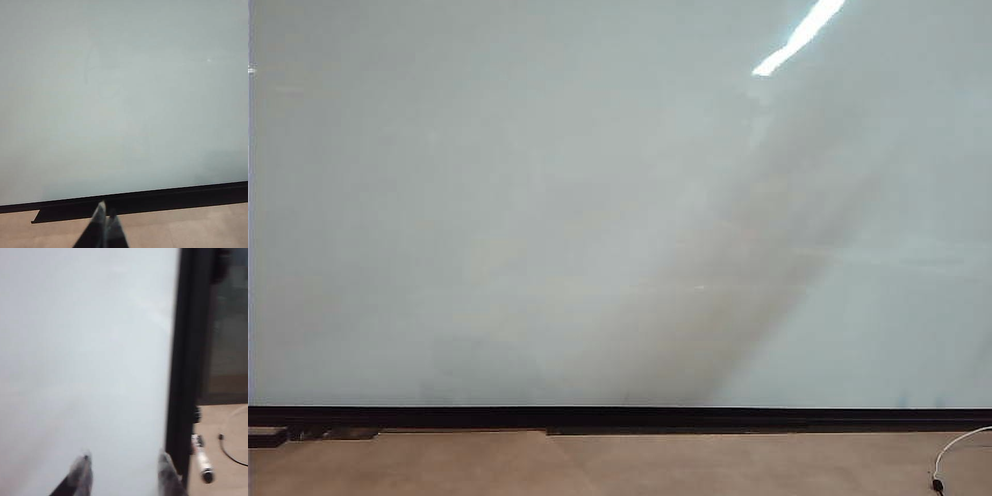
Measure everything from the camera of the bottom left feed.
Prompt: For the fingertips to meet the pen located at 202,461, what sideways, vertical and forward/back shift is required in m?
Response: 0.077 metres to the right, 0.214 metres down, 0.162 metres forward

